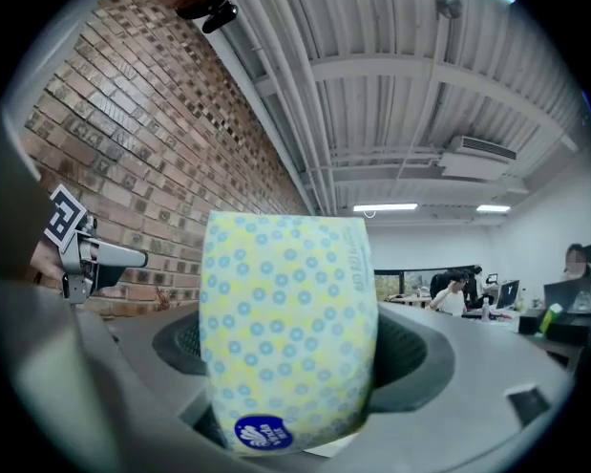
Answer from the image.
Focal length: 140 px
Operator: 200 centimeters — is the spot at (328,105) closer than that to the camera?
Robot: yes
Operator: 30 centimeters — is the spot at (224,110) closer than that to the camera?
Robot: no
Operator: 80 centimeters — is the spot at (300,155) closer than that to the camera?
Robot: no
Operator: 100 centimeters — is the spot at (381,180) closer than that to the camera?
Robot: no
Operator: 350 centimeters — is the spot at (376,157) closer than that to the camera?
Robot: yes
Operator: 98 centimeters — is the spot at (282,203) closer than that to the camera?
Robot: no
